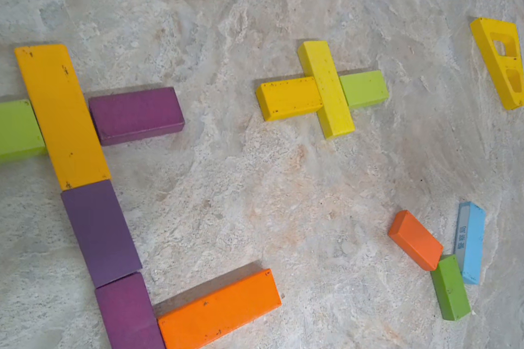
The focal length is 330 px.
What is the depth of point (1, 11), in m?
0.216
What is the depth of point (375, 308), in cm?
31.2
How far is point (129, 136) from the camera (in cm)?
22.8
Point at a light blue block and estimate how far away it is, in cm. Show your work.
Location: (469, 236)
Opposite edges: (466, 283), (472, 202)
Apparent size = √((472 − 466)² + (283 − 202)²) = 81 px
Real size ≈ 8.8 cm
Depth = focal length × real size / apparent size = 330 × 8.8 / 81 = 35.9 cm
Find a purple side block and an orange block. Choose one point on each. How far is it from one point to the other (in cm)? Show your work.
Purple side block: at (136, 114), depth ≈ 23.0 cm
Orange block: at (212, 316), depth ≈ 22.9 cm
Gap across the image ≈ 14.1 cm
Depth gap = 23.0 − 22.9 = 0.1 cm
Distance = √(gap across the image² + depth gap²) = √(14.1² + 0.1²) = 14.1 cm
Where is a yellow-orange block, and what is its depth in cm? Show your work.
Location: (54, 89)
Opposite edges: (39, 45), (86, 184)
Apparent size = √((86 − 39)² + (184 − 45)²) = 147 px
Real size ≈ 8.8 cm
Depth = focal length × real size / apparent size = 330 × 8.8 / 147 = 19.8 cm
